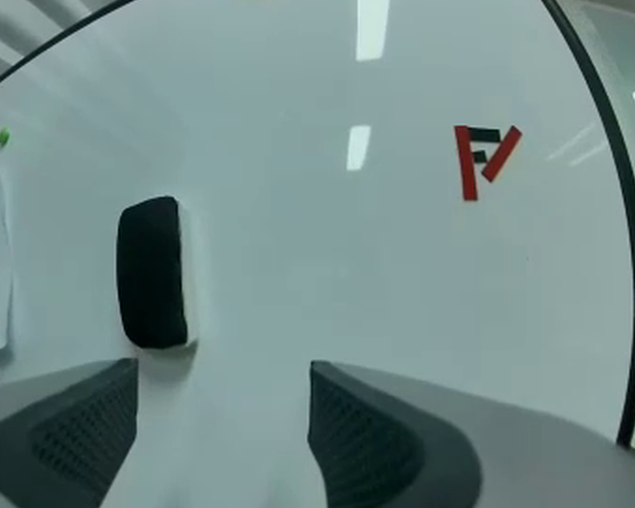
**Question:** Is it the spot at x=300, y=179 or the spot at x=171, y=300 that's closer to the camera?
[A] the spot at x=300, y=179
[B] the spot at x=171, y=300
**Answer:** [B] the spot at x=171, y=300

**Question:** Is it the spot at x=29, y=17 or the spot at x=221, y=49 that's closer to the camera?
[A] the spot at x=29, y=17
[B] the spot at x=221, y=49
**Answer:** [B] the spot at x=221, y=49

**Question:** Is it the spot at x=353, y=107 or the spot at x=51, y=398 that's closer to the camera?
[A] the spot at x=353, y=107
[B] the spot at x=51, y=398
**Answer:** [B] the spot at x=51, y=398

**Question:** Guess how far the spot at x=77, y=160 is from the lens.
[A] 0.115 m
[B] 0.231 m
**Answer:** [B] 0.231 m

**Question:** What's the distance between the spot at x=77, y=160 and the spot at x=29, y=17?
[A] 0.817 m
[B] 0.117 m
[C] 0.427 m
[D] 0.224 m
**Answer:** [A] 0.817 m

**Question:** Could you work out the distance between the spot at x=353, y=107 and the spot at x=221, y=49?
[A] 0.094 m
[B] 0.236 m
[C] 0.059 m
[D] 0.149 m
**Answer:** [D] 0.149 m

**Question:** How far apart are the spot at x=51, y=398 and the spot at x=171, y=300 in real space, point to point?
[A] 0.216 m
[B] 0.135 m
[C] 0.346 m
**Answer:** [B] 0.135 m

